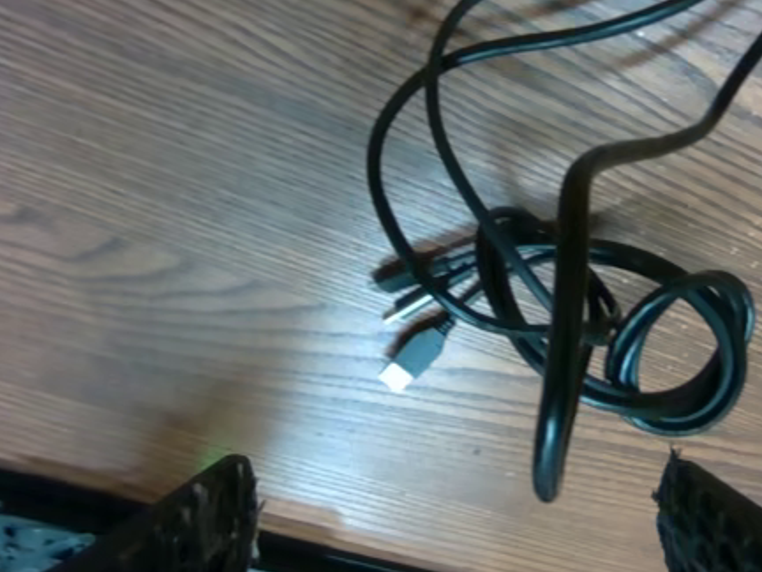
Q1. what's the side-to-side gap from the fingers to the small plug located at (420, 350)
Measure in cm. Format: JSON Positive means right.
A1. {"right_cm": -2.1}

Q2. How deep is the small plug located at (420, 350) relative to the fingertips, in the gripper's pointing direction? Measure in cm. Format: JSON
A2. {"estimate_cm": 16.5}

